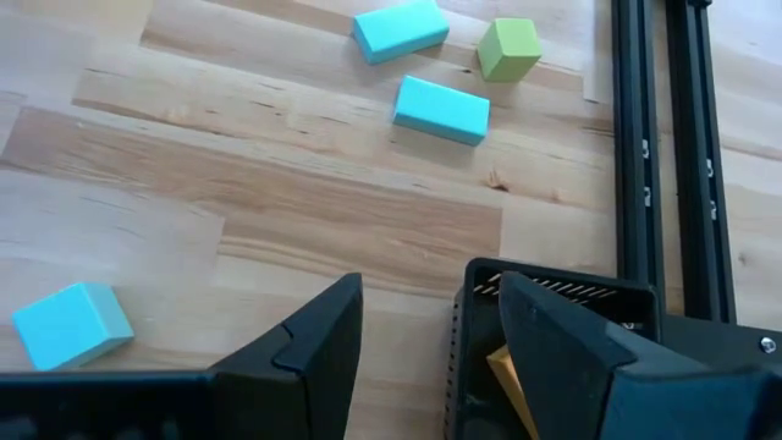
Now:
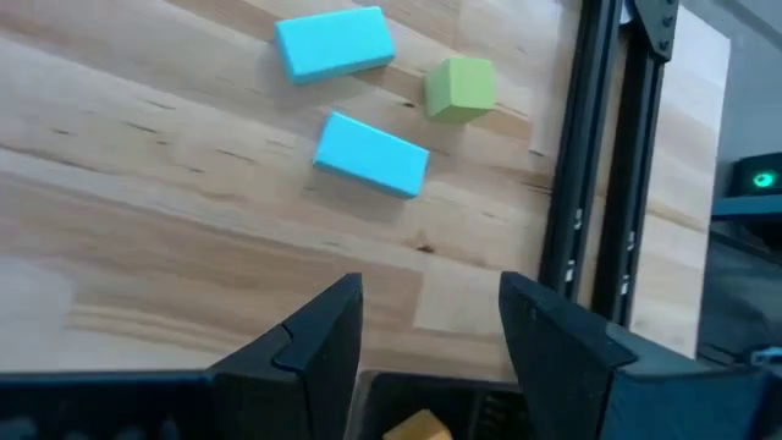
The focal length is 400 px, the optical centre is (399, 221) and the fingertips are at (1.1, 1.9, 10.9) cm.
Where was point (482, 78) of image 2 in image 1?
[527, 33]
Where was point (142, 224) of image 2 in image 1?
[267, 174]
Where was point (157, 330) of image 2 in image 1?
[280, 256]
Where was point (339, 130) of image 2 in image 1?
[411, 88]
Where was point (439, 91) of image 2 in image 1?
[490, 49]
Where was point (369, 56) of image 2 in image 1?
[429, 31]
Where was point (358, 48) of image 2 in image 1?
[419, 26]
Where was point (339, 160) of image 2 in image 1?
[414, 111]
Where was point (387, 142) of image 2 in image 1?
[453, 95]
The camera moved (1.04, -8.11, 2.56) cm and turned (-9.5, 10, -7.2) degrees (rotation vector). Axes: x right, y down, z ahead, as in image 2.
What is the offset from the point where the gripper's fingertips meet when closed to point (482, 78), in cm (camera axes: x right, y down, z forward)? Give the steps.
Match in image 1: (527, 33)
Lens distortion: small
Without the rotation = (527, 33) rotated by (9.5, -10, 7.2) degrees = (489, -29)
Shift in y = -29 - 78 = -107 px
Pixels from centre = -29 - 221 = -250 px
Depth = (focal length * move down - pixels from centre * move ahead) / shift = (400 * (-8.11) - (-250) * 2.56) / (-107) = (-3244 - (-640)) / (-107) = -2604 / (-107) = 24.3 cm
Right of the camera = (x - centre x) * depth / focal length = (482 - 399) * 24.3 / 400 = 5.0 cm
Down from the camera = (y - centre y) * depth / focal length = (78 - 221) * 24.3 / 400 = -8.7 cm
From the fingertips = (right, down, depth) - fingertips = (5.0, -8.7, 24.3) - (1.1, 1.9, 10.9) = (3.9, -10.6, 13.4) cm
Between the fingers? no
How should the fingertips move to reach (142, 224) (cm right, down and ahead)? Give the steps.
Match in image 1: (267, 174)
Lens distortion: small
Without the rotation = (267, 174) rotated by (9.5, -10, 7.2) degrees = (189, 75)
Shift in y = 75 - 224 = -149 px
Pixels from centre = 75 - 221 = -146 px
Depth = (focal length * move down - pixels from centre * move ahead) / shift = (400 * (-8.11) - (-146) * 2.56) / (-149) = (-3244 - (-373.76)) / (-149) = -2870.24 / (-149) = 19.3 cm
Right of the camera: about -12.6 cm
Down from the camera: about 0.1 cm
From the fingertips = (right, down, depth) - fingertips = (-12.6, 0.1, 19.3) - (1.1, 1.9, 10.9) = (-13.7, -1.8, 8.4) cm
Between the fingers? no
